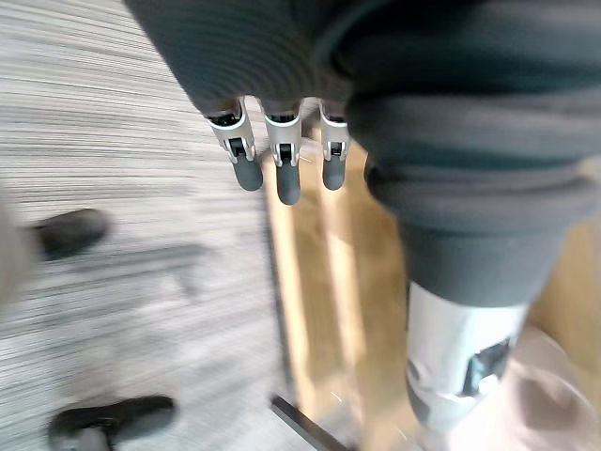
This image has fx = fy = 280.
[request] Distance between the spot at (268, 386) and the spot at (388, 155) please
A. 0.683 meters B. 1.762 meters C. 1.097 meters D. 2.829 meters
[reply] A
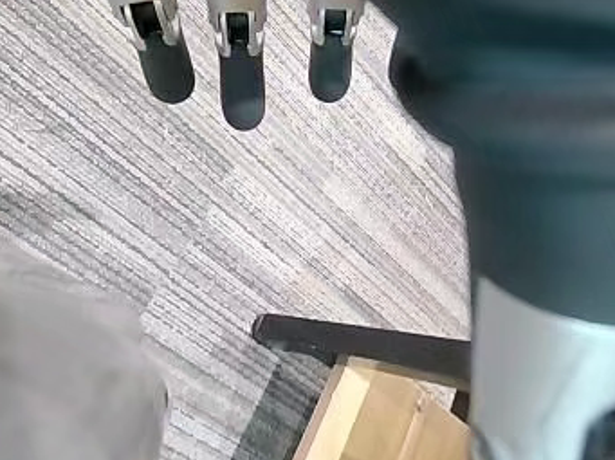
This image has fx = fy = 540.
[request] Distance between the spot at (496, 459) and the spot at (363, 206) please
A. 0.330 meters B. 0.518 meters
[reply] B
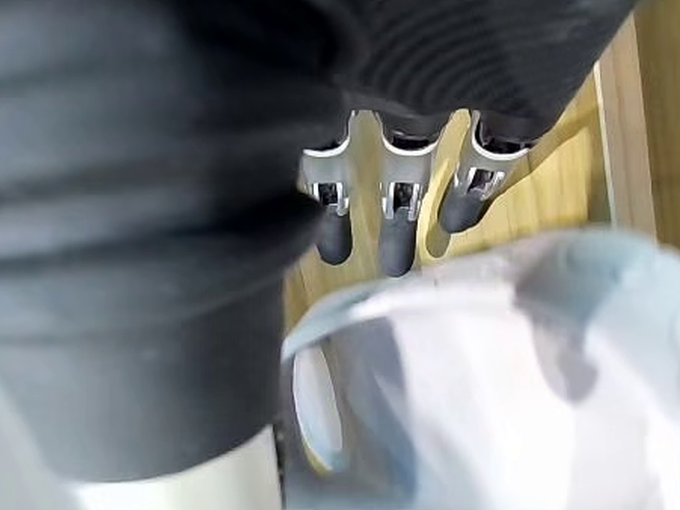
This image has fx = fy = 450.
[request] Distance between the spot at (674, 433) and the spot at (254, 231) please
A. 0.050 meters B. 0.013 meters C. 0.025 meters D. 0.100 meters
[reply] D
